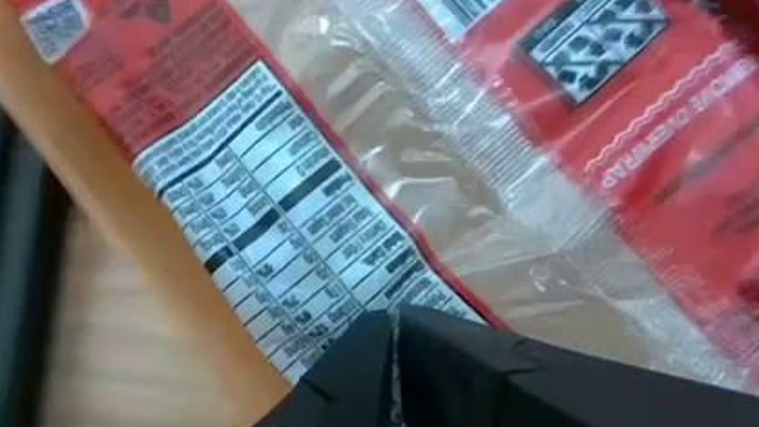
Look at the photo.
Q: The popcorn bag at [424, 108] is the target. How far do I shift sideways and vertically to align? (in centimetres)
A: 0.8 to the right / 3.8 up
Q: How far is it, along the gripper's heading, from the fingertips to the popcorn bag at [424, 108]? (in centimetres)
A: 2.2
